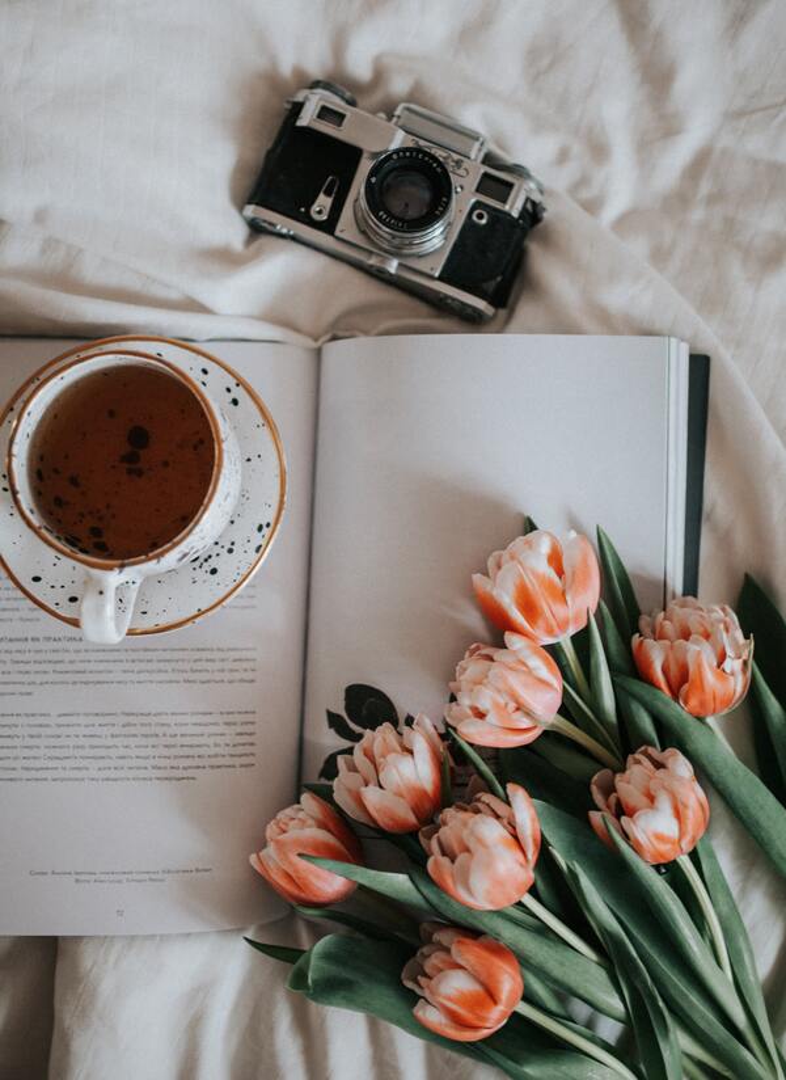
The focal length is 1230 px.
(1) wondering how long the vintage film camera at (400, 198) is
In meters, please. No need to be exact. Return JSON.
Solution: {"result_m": 0.14}
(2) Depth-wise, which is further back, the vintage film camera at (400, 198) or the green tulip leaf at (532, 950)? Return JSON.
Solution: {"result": "vintage film camera"}
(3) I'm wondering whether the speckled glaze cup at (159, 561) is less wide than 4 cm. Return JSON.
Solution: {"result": false}
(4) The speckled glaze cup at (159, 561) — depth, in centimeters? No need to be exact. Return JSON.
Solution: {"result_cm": 54}
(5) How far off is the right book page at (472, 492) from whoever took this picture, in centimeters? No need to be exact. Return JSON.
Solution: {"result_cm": 60}
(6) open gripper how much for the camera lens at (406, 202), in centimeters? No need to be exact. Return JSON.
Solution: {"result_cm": 5}
